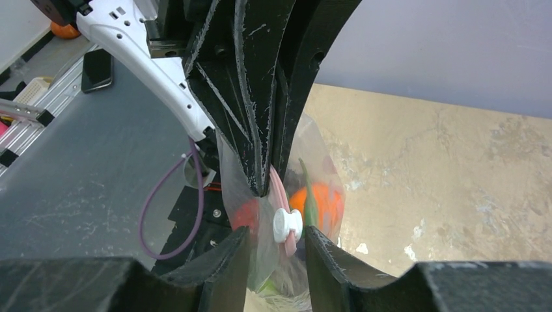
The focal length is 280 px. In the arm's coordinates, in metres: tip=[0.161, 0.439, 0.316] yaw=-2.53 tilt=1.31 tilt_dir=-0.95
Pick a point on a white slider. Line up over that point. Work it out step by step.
White slider: at (286, 223)
Spot straight below the gripper: (276, 229)
Error right in the picture ≈ 0.006 m
Error up in the picture ≈ -0.005 m, ignoring height (the point only appears above the landing spot because of the viewpoint)
Picture right, in the arm's axes = (cos(yaw), sin(yaw)) = (cos(-2.53), sin(-2.53)) = (-0.819, -0.574)
Picture up, in the arm's axes = (-sin(yaw), cos(yaw)) = (0.574, -0.819)
Move = error right · picture right + error up · picture up = 0.006 · (-0.819, -0.574) + (-0.005) · (0.574, -0.819) = (-0.008, 0.001) m
Target = tip + move = (0.161, 0.439) + (-0.008, 0.001) = (0.153, 0.440) m
Length of the move = √((-0.008)² + 0.001²) = 0.008 m
Lined up before the move (within 0.02 m)? 0.008 < 0.02, so yes
